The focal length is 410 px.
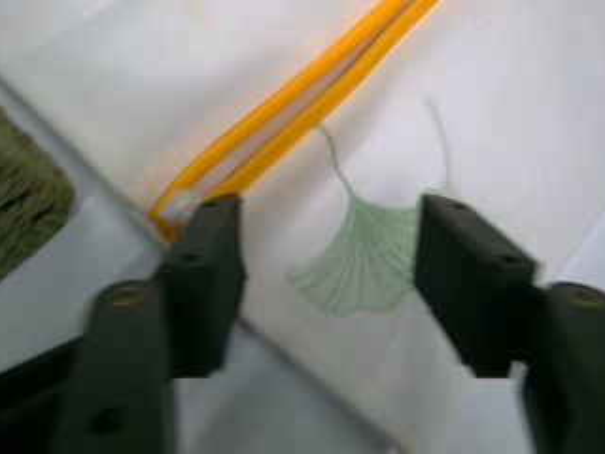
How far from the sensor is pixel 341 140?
0.130 m

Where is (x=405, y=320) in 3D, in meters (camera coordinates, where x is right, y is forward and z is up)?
(0.030, 0.121, -0.028)

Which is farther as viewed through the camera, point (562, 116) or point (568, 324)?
point (562, 116)

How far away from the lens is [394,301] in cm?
12.2

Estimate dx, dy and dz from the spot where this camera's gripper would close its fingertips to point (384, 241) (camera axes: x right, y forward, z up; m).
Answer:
(0.015, 0.014, -0.002)

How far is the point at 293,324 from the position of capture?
117mm

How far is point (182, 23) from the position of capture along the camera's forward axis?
0.436 ft

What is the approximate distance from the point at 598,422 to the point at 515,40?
0.455 ft

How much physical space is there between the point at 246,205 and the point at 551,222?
98mm

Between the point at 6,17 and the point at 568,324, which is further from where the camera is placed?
the point at 6,17

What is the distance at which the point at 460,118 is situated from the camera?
13.7cm

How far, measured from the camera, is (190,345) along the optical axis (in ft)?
0.247

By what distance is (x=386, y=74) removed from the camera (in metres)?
0.137

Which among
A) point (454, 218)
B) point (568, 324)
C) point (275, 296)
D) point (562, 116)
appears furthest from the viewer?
point (562, 116)

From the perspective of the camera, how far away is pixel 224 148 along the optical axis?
0.123 m

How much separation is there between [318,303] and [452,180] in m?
0.059

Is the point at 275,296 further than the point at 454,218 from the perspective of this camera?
Yes

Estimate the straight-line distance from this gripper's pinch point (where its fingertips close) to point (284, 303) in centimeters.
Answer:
2.6

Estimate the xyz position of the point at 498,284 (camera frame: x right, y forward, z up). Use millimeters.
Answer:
(34, 70, -10)

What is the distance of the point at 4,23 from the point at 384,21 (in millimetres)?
121

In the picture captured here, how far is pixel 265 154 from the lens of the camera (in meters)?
0.124

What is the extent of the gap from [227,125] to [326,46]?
4.4 centimetres

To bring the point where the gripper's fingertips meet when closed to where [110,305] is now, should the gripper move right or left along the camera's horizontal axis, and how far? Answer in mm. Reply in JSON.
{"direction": "left", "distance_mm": 42}

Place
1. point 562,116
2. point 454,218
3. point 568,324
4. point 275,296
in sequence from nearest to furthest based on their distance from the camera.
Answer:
point 568,324, point 454,218, point 275,296, point 562,116

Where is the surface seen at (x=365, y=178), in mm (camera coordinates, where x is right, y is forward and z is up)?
(20, 129, 15)

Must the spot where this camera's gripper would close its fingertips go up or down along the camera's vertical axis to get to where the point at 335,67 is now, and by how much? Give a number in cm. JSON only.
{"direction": "up", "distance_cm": 5.5}
